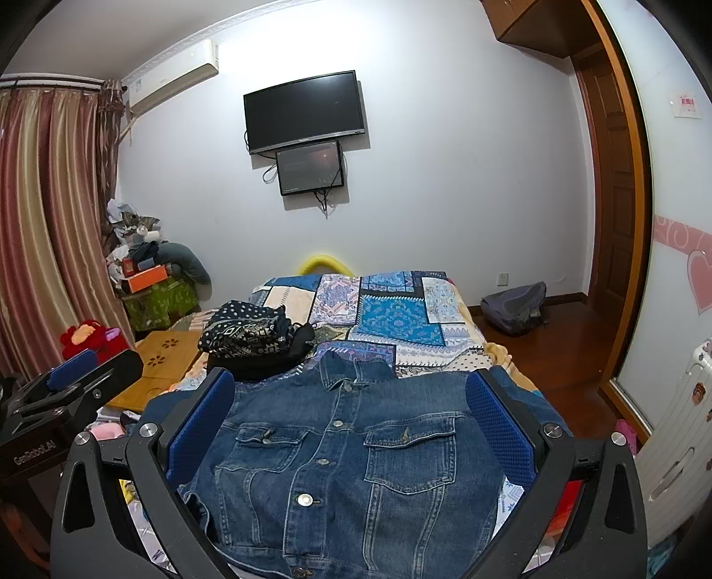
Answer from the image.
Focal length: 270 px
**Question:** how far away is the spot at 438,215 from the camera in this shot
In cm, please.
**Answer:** ~160.7 cm.

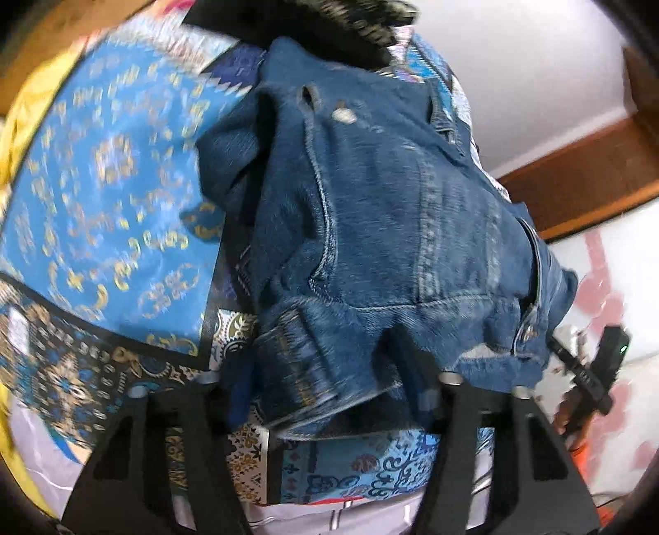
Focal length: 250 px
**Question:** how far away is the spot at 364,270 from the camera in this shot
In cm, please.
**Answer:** ~11.0 cm.

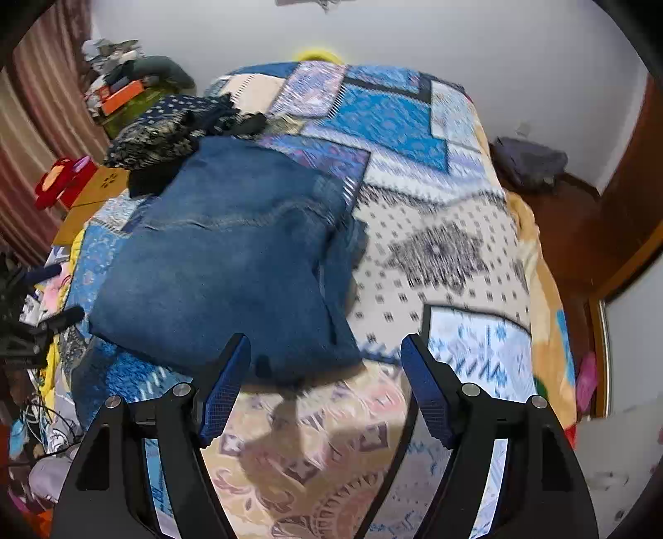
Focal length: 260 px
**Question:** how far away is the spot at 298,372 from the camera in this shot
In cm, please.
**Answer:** ~15.7 cm.

